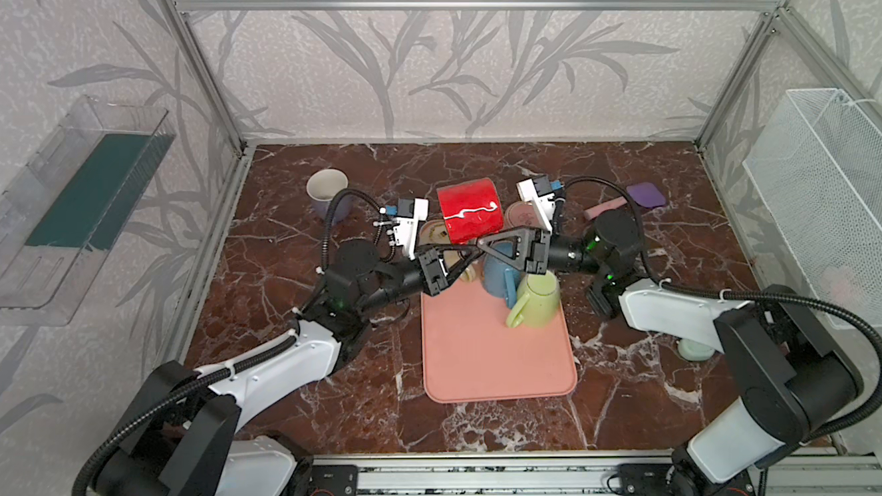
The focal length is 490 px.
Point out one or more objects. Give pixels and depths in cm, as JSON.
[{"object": "purple pink spatula", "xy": [646, 194], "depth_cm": 113.7}]
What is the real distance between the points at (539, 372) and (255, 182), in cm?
76.7
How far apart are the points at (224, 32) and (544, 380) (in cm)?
94.4
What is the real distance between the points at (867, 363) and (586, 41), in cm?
76.9
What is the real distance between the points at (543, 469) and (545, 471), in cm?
0.6
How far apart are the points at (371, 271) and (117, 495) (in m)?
0.317
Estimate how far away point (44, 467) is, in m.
0.688
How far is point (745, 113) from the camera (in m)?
1.128
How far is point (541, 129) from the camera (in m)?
1.271
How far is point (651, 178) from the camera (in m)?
1.177
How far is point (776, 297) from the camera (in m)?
0.502
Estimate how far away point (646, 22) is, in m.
1.041
